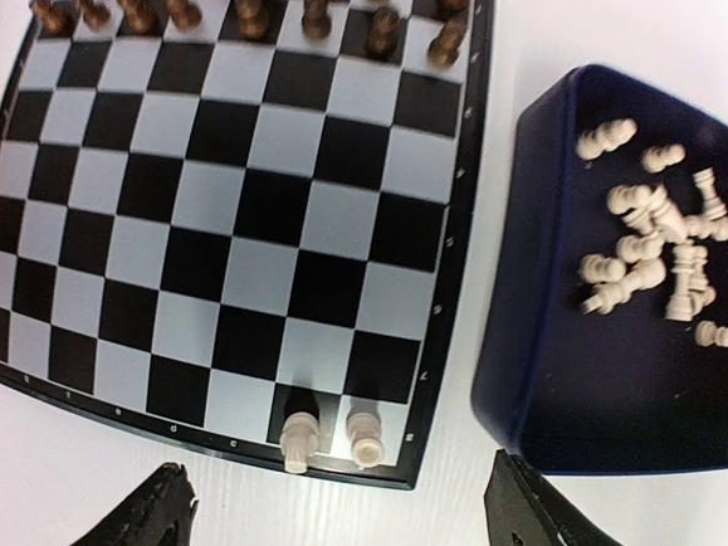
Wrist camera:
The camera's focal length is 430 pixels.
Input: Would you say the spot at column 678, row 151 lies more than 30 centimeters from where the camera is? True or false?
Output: False.
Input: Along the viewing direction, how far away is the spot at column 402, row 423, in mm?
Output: 198 millimeters.
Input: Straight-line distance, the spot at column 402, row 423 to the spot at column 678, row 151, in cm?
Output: 21.0 centimeters.
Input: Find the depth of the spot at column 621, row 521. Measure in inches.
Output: 8.8 inches.
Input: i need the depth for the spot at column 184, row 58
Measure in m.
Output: 0.188 meters.
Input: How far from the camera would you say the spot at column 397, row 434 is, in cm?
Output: 19.8 centimeters.
